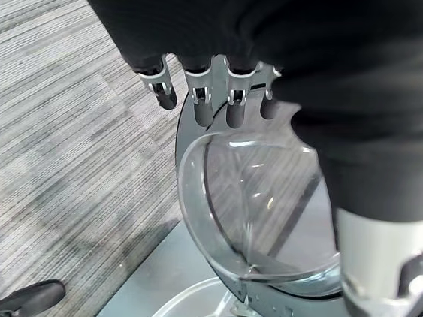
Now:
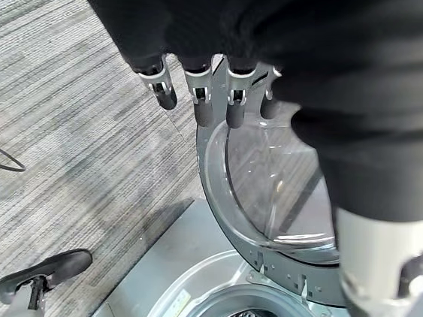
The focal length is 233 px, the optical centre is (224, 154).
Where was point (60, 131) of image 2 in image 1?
[30, 153]
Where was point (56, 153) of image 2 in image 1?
[25, 177]
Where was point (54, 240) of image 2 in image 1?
[22, 271]
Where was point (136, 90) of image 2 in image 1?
[114, 110]
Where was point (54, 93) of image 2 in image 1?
[24, 115]
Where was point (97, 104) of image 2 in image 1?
[71, 124]
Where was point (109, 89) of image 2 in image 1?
[85, 109]
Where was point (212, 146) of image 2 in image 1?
[186, 168]
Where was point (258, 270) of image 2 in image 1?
[243, 301]
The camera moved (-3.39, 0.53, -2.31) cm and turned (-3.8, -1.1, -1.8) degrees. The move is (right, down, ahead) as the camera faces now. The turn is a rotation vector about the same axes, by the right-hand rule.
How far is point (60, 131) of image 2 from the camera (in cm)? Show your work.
In image 1: (30, 153)
Lens distortion: small
Corrected for the turn = (30, 153) rotated by (3.8, 1.1, 1.8) degrees = (37, 132)
Shift in x = 37 − 60 = -23 px
Pixels from centre = 37 − 224 = -187 px
Depth = (focal length × move right − pixels from centre × move ahead) / shift = (233 × (-3.39) − (-187) × (-2.31)) / (-23) = (-789.87 − 431.97) / (-23) = -1221.84 / (-23) = 53.1 cm
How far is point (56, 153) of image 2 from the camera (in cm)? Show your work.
In image 1: (25, 177)
Lens distortion: small
Corrected for the turn = (25, 177) rotated by (3.8, 1.1, 1.8) degrees = (33, 155)
Shift in x = 33 − 56 = -23 px
Pixels from centre = 33 − 224 = -191 px
Depth = (focal length × move right − pixels from centre × move ahead) / shift = (233 × (-3.39) − (-191) × (-2.31)) / (-23) = (-789.87 − 441.21) / (-23) = -1231.08 / (-23) = 53.5 cm
